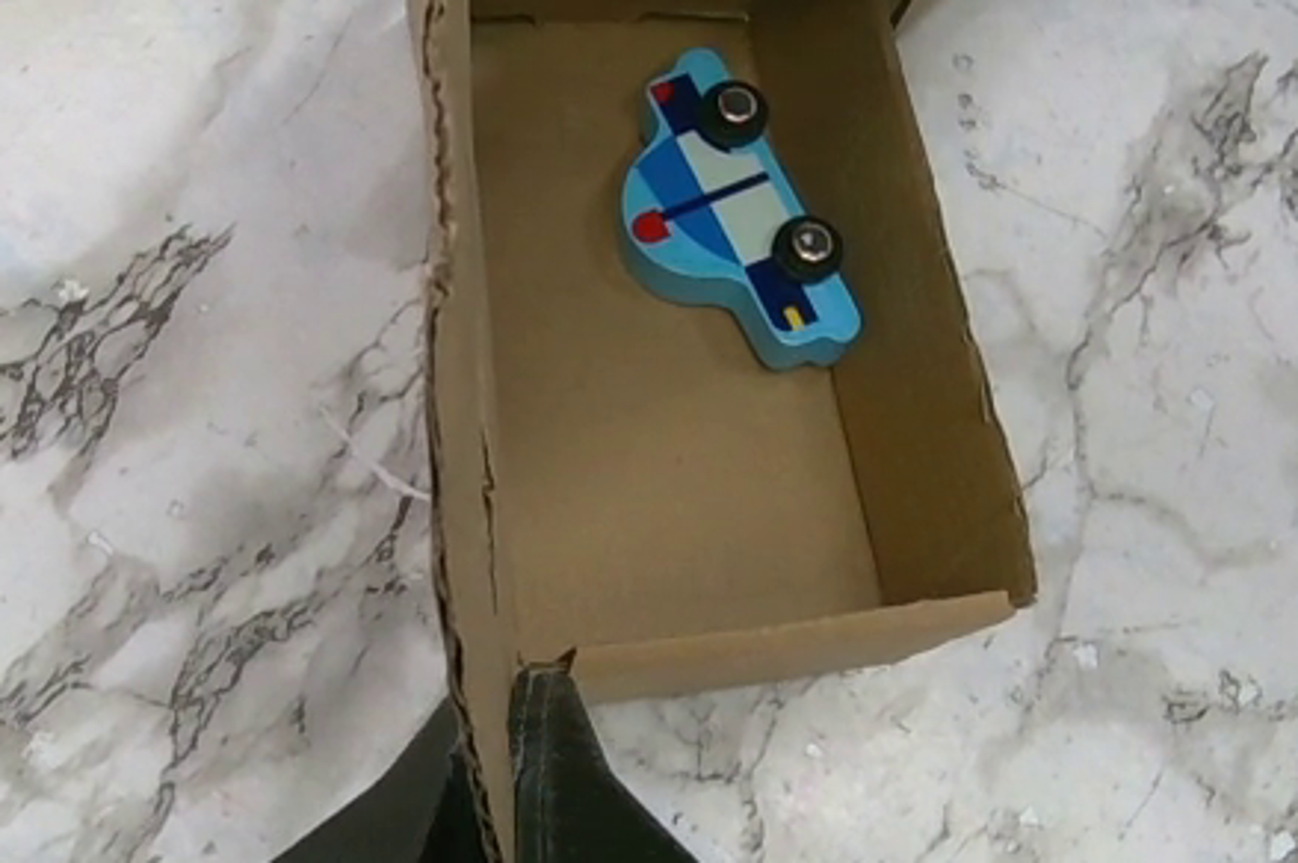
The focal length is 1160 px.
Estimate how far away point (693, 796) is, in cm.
26.1
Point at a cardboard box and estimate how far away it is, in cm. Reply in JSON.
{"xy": [678, 515], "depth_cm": 26.7}
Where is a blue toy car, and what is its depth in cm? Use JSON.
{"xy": [717, 226], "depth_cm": 27.1}
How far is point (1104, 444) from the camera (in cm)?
30.3
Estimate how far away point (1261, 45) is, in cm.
34.6
